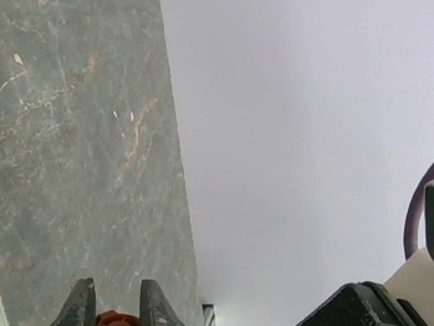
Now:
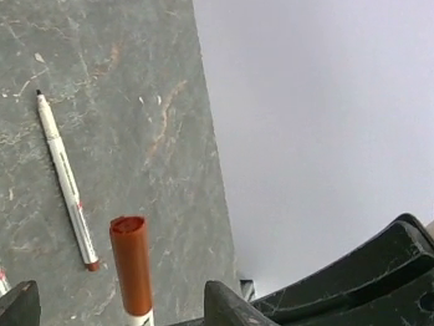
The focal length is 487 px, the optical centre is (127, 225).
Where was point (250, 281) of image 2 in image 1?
[211, 306]
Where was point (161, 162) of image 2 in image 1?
[132, 179]
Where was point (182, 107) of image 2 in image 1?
[152, 126]
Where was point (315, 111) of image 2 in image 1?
[279, 137]
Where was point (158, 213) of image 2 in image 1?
[129, 232]
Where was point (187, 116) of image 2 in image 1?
[156, 135]
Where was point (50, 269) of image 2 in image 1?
[22, 287]
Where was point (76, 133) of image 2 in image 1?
[52, 142]
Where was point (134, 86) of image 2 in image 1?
[109, 99]
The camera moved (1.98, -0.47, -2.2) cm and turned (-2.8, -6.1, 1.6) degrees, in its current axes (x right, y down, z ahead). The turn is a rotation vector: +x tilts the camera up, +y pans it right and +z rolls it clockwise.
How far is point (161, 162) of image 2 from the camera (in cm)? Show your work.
Match in image 1: (132, 179)
Lens distortion: small
With the camera's turn undone = (132, 179) rotated by (2.8, 6.1, -1.6) degrees = (183, 154)
Shift in x = 183 − 161 = 22 px
Pixels from centre = 183 − 127 = 56 px
Depth = (focal length × move right − pixels from centre × move ahead) / shift = (487 × 1.98 − 56 × (-2.2)) / 22 = (964.26 − (-123.2)) / 22 = 1087.46 / 22 = 49.4 cm
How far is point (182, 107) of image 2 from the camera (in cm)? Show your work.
Match in image 1: (152, 126)
Lens distortion: small
With the camera's turn undone = (152, 126) rotated by (2.8, 6.1, -1.6) degrees = (202, 98)
Shift in x = 202 − 182 = 20 px
Pixels from centre = 202 − 127 = 75 px
Depth = (focal length × move right − pixels from centre × move ahead) / shift = (487 × 1.98 − 75 × (-2.2)) / 20 = (964.26 − (-165)) / 20 = 1129.26 / 20 = 56.5 cm
